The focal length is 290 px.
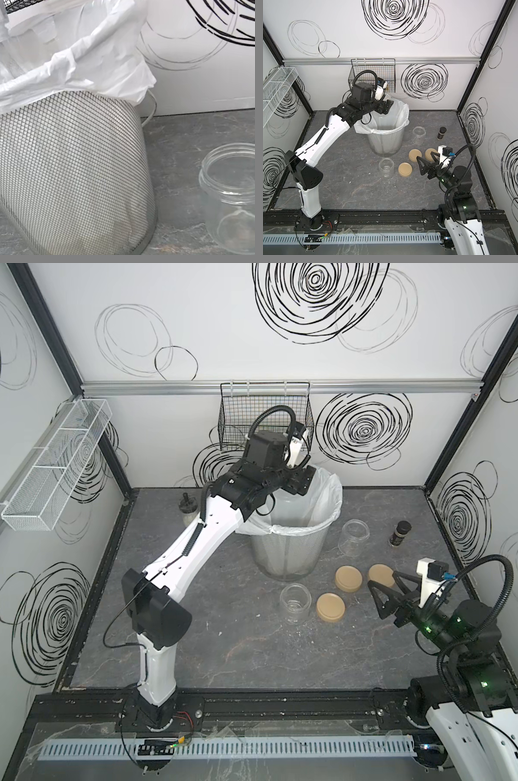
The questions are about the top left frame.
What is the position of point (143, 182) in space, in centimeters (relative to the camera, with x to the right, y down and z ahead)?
(1.8, 6.9, 38.2)

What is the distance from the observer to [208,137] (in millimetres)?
578

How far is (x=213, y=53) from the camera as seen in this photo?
623 millimetres

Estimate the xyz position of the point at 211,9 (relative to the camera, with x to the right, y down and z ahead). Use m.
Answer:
(0.143, -0.195, 0.587)

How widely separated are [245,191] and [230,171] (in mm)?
60

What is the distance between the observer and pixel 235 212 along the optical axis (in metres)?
0.34

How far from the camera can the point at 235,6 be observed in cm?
57.3

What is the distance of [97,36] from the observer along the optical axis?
0.815 ft

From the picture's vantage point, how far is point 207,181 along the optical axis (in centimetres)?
34.9

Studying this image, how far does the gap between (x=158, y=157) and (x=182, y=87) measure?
0.593ft

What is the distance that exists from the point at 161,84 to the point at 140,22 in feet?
1.26

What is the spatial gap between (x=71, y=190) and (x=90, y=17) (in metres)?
0.23

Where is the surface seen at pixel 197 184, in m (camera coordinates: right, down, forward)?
(0.108, 0.089, 0.486)

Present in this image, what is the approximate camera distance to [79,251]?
351 millimetres

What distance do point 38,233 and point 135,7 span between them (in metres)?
0.26

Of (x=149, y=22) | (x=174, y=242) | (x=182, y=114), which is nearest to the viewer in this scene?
(x=174, y=242)

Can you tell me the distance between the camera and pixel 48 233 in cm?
32.9

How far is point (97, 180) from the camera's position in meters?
0.31

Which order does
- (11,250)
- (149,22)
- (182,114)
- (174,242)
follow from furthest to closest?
1. (182,114)
2. (149,22)
3. (11,250)
4. (174,242)

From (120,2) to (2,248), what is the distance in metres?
0.41

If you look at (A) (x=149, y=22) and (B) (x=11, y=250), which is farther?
(A) (x=149, y=22)

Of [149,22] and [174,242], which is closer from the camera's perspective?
[174,242]

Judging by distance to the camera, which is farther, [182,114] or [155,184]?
[182,114]
